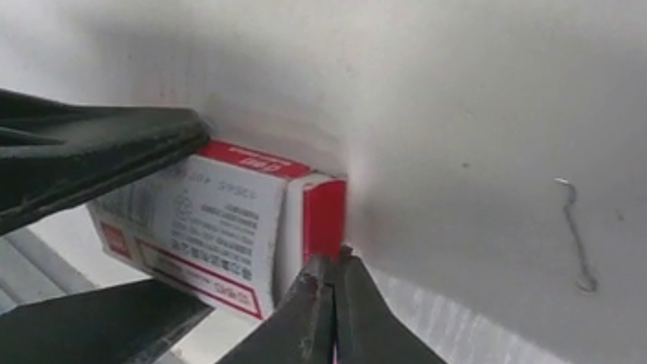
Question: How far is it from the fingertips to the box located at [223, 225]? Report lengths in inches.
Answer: Distance is 1.1 inches.

